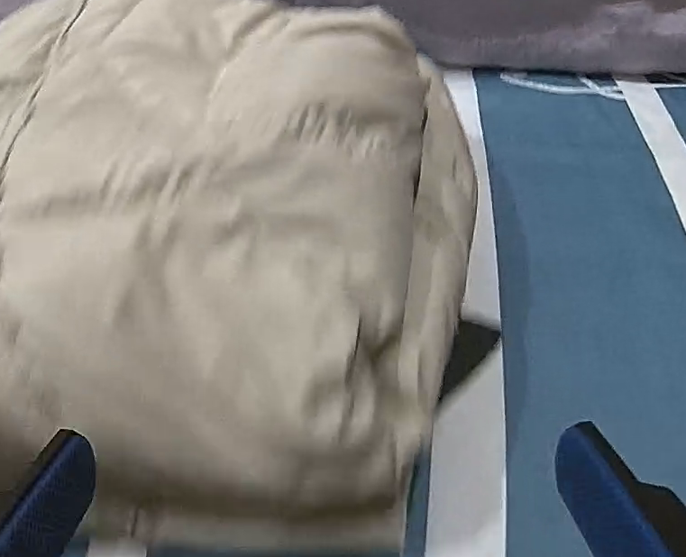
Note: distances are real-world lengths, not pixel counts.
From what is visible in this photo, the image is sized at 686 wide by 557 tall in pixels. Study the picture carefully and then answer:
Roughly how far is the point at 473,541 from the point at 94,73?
212 millimetres

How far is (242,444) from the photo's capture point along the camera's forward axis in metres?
0.12

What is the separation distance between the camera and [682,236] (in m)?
0.24

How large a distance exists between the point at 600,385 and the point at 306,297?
134 mm

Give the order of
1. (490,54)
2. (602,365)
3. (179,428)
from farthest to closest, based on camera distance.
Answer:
(490,54)
(602,365)
(179,428)

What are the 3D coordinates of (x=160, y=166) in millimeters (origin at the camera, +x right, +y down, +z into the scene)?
(-49, -30, 142)

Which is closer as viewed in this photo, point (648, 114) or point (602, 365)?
point (602, 365)

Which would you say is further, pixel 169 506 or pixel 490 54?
pixel 490 54

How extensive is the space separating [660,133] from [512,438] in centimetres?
22.7

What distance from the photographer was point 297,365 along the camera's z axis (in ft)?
0.40

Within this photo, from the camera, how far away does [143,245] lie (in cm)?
12.8

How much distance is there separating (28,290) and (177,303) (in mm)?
40

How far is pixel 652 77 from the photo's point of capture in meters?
0.34

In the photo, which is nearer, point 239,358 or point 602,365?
point 239,358

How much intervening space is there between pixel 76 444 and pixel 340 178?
9.2 centimetres

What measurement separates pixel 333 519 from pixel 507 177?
8.23 inches

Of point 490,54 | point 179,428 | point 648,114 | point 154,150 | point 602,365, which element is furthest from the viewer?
point 490,54

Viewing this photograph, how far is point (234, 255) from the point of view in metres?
0.13

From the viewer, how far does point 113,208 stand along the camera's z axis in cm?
13.4

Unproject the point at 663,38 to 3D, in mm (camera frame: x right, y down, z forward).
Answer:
(221, -163, 309)

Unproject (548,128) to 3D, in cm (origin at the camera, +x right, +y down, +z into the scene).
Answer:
(12.6, -9.1, 31.5)

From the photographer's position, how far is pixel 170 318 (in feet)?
0.40

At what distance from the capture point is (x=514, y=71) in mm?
366
